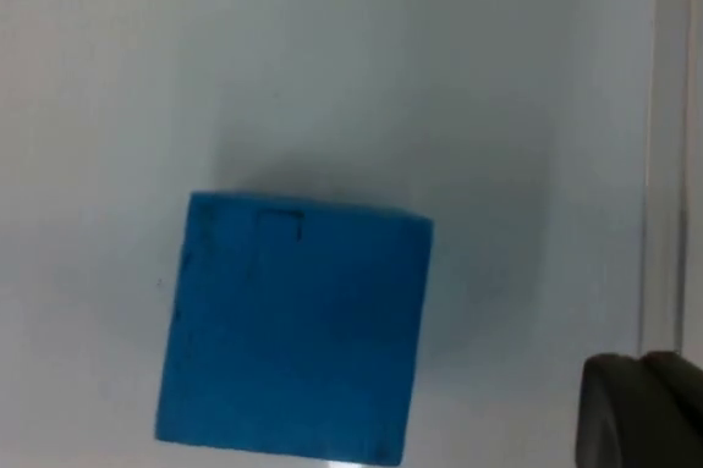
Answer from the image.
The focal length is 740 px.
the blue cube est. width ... 5 centimetres
